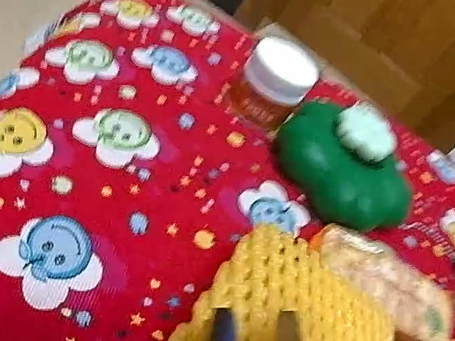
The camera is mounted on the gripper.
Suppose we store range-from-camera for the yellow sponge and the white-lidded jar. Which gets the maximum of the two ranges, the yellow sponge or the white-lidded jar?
the white-lidded jar

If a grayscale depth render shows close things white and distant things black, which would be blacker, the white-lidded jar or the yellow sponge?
the white-lidded jar

